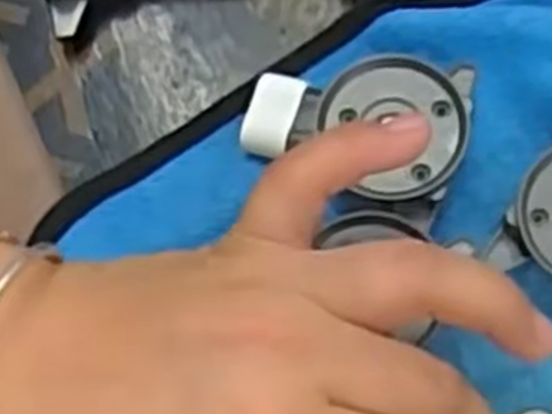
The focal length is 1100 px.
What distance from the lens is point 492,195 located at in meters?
0.332

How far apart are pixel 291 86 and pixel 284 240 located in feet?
0.256

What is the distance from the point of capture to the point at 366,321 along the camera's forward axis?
0.254m

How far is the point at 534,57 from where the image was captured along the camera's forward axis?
1.088 ft

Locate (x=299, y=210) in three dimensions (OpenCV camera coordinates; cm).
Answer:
(0.6, 0.1, 26.9)

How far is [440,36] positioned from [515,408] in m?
0.113

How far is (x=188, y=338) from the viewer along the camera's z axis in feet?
0.808

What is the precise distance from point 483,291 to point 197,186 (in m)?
0.114

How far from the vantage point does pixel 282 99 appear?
333mm

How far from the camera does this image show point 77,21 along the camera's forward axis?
355 millimetres

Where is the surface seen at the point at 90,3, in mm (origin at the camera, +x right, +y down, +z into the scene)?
(-58, -63, 353)

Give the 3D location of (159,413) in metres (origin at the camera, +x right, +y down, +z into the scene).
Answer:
(-0.025, 0.044, 0.236)

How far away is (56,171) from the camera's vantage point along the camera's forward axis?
0.347m

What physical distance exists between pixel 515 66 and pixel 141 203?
121mm

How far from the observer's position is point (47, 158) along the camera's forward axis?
0.348 metres

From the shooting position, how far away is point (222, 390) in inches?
9.33
